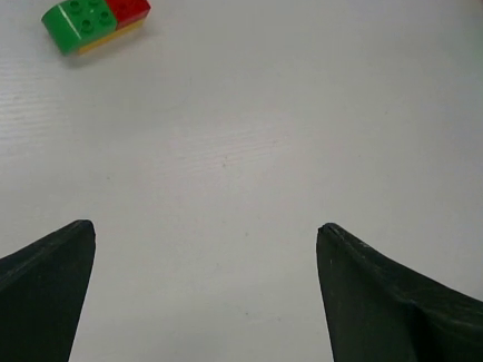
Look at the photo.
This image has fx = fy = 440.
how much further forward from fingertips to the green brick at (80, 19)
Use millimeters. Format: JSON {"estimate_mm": 221}
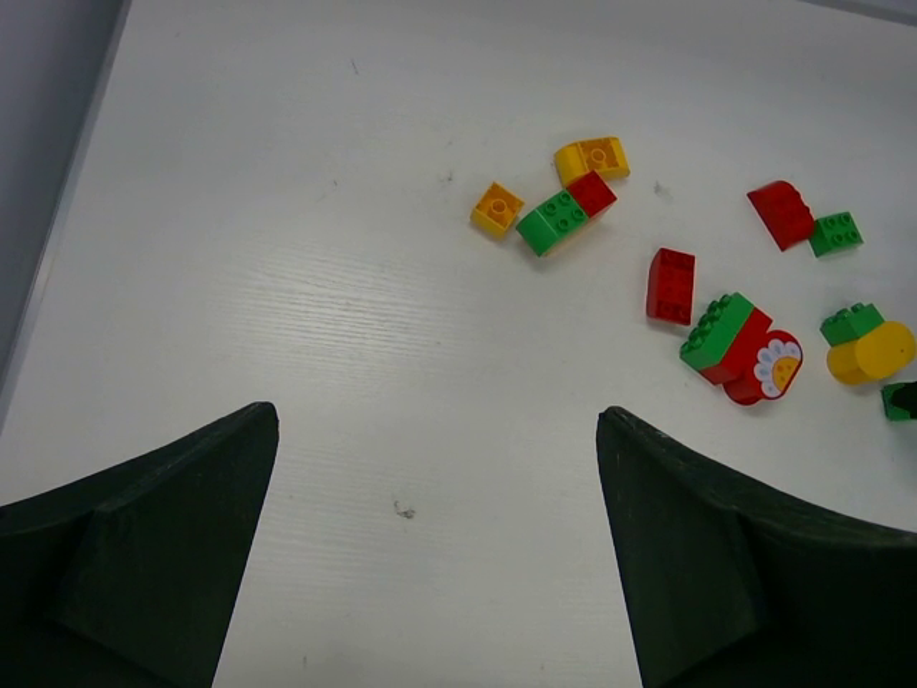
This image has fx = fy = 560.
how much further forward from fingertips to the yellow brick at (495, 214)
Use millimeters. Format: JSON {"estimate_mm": 290}
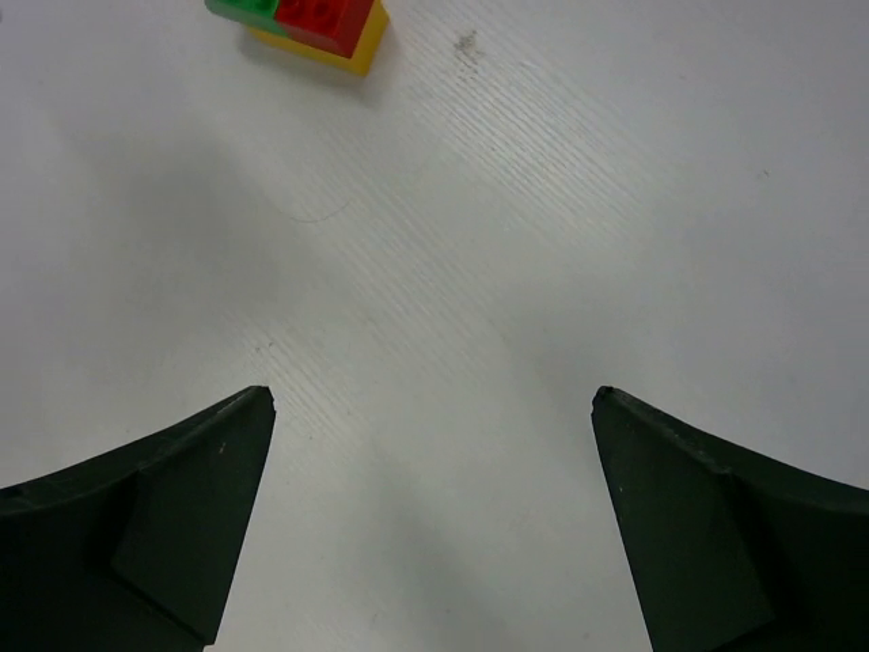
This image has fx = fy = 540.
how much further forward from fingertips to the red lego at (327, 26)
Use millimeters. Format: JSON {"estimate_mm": 160}
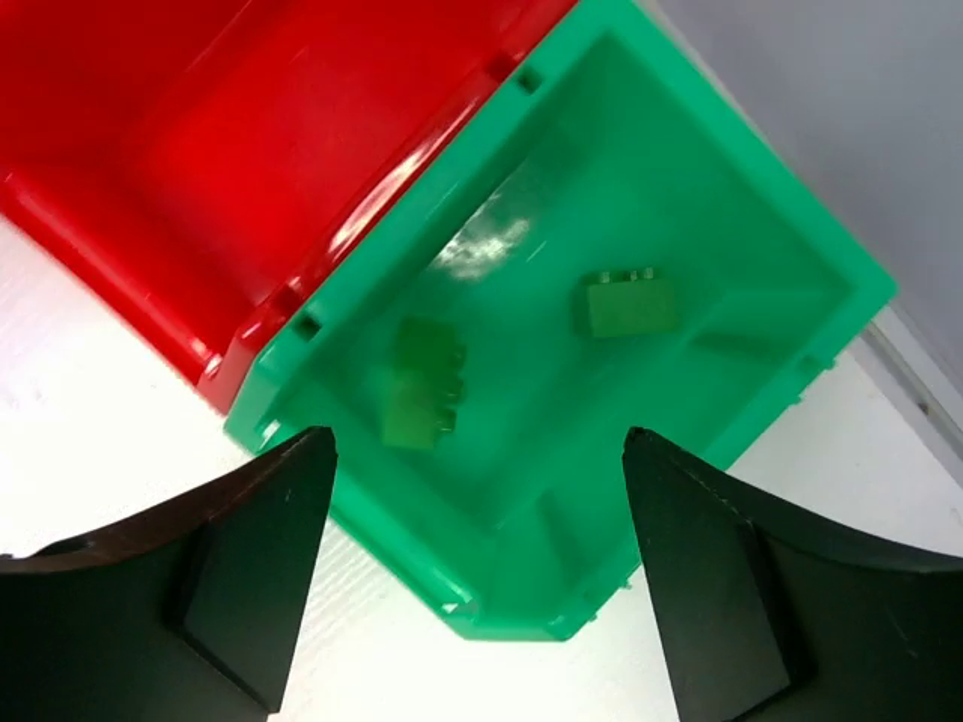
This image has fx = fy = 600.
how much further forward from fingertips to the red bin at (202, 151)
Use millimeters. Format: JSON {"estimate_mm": 131}
